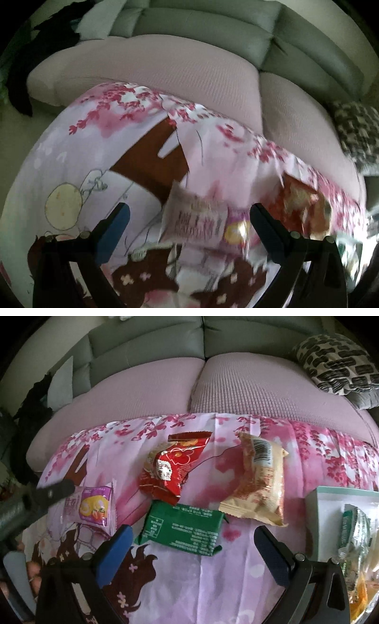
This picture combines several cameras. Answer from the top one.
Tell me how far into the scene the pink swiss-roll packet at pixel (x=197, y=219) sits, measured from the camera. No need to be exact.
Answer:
Somewhere near 0.13 metres.
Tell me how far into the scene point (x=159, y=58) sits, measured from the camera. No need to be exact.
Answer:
Somewhere near 0.37 metres.
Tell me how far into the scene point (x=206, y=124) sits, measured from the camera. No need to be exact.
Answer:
Somewhere near 0.23 metres.
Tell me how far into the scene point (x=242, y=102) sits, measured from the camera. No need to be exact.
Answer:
Somewhere near 0.33 metres.
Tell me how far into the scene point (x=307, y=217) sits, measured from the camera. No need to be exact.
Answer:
Somewhere near 0.14 metres.
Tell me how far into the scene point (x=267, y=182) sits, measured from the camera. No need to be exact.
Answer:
Somewhere near 0.20 metres.
